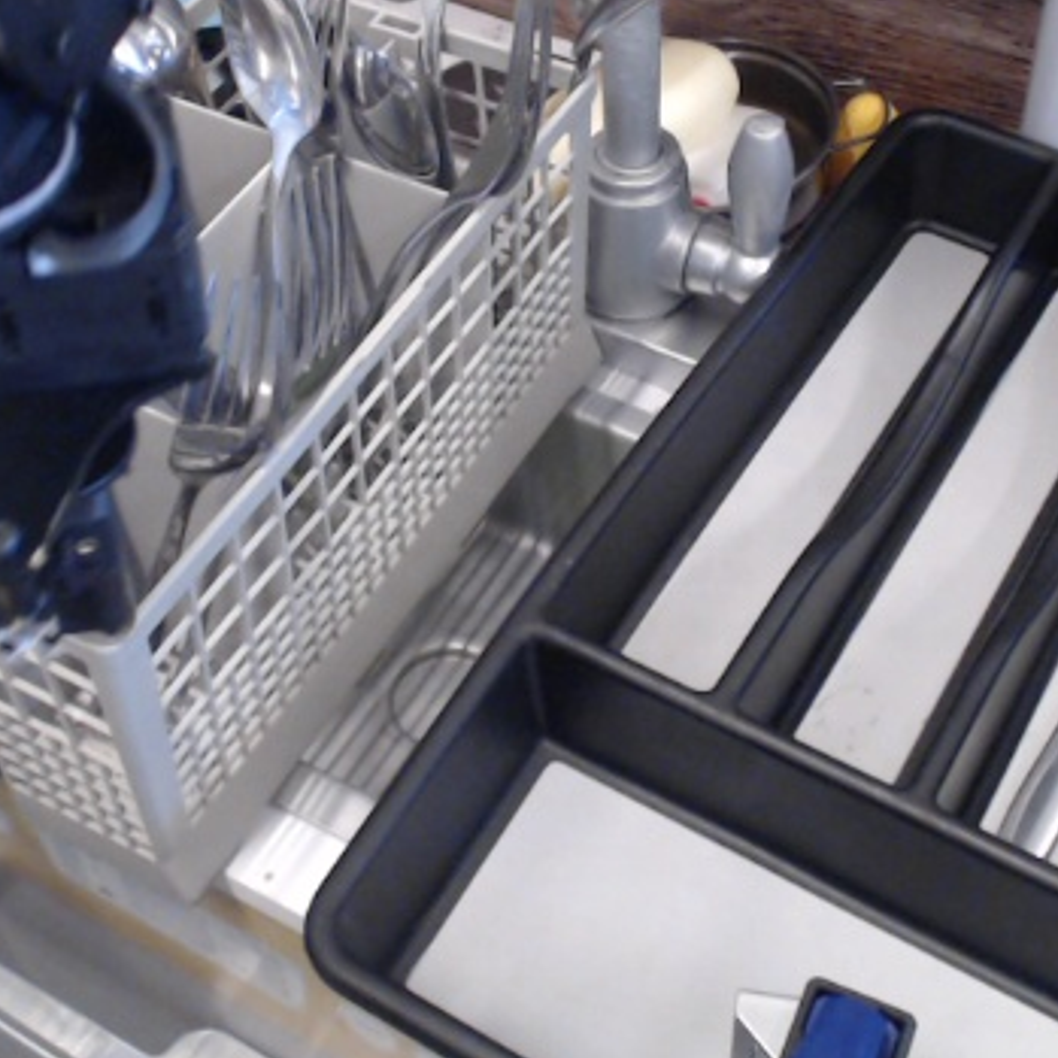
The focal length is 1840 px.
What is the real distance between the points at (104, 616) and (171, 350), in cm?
6.8
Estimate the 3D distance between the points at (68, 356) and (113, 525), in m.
0.035
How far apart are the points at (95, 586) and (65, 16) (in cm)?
11.0
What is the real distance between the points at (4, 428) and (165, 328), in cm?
3.2
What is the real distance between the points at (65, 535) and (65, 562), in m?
0.008
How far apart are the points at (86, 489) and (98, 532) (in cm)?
0.8
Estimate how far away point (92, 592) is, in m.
0.351
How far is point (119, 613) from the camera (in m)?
0.348
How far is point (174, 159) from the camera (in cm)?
30.0
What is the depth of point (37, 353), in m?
0.313
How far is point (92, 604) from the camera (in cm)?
35.4
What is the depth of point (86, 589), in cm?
35.0
